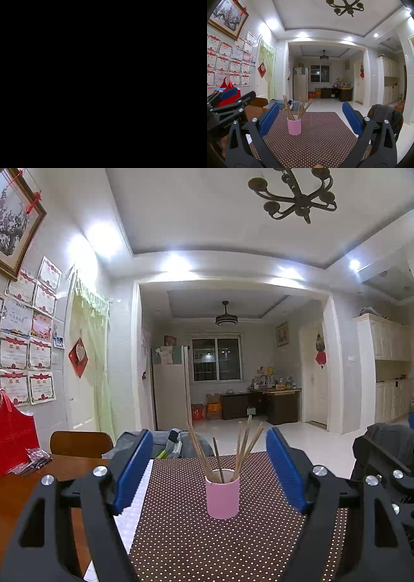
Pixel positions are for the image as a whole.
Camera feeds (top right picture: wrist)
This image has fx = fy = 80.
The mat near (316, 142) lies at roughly 0.3 m from the camera.
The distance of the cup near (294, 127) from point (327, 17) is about 2.3 m.
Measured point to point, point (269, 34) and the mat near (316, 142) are 2.5 m apart.
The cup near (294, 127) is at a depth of 0.4 m.
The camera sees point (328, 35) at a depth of 2.3 m.
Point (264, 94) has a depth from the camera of 2.0 m.
